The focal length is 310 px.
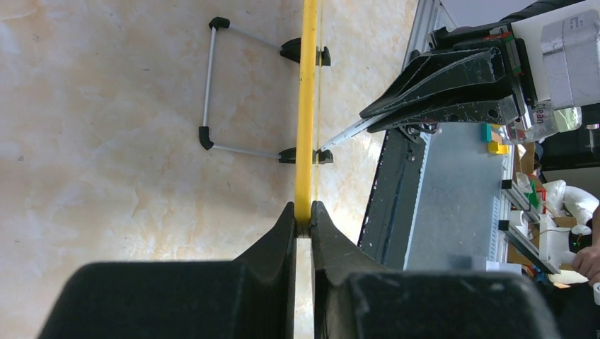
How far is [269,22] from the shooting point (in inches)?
16.05

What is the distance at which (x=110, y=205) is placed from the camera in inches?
10.70

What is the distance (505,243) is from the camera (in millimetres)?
854

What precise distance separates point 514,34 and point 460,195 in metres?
0.57

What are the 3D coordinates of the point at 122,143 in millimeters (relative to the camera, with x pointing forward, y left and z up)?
(283, 170, 25)

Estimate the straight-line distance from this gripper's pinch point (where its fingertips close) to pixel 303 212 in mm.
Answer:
22

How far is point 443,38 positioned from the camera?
26.7 cm

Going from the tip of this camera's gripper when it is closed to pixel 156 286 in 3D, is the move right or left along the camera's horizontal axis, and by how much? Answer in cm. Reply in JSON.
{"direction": "left", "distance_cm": 1.8}

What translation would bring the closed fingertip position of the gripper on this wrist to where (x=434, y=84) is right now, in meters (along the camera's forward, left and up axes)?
(0.096, -0.105, 0.088)

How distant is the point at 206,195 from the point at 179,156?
1.97 inches

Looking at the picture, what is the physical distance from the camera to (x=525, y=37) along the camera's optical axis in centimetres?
20.2

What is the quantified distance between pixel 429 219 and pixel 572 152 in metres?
4.12

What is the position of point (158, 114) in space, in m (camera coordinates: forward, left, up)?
(0.306, 0.147, 0.056)

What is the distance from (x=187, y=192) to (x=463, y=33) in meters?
0.29

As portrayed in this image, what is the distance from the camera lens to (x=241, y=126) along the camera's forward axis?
0.36m

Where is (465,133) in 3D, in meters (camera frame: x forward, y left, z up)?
(0.763, -0.404, 0.090)

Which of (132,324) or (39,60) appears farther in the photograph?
(39,60)

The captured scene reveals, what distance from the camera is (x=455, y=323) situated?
0.03 m

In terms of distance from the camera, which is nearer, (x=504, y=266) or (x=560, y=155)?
(x=504, y=266)

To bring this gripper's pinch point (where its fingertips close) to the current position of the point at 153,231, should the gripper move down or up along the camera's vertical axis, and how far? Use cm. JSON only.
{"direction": "down", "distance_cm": 4.0}

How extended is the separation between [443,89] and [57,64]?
0.32 meters

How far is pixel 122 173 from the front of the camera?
281mm

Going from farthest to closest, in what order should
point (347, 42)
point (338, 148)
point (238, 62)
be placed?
point (347, 42)
point (338, 148)
point (238, 62)

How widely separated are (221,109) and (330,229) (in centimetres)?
28.0

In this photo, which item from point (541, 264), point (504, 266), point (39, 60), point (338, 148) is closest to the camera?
point (39, 60)

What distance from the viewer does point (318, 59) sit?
46.0 centimetres

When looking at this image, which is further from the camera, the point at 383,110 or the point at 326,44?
the point at 326,44
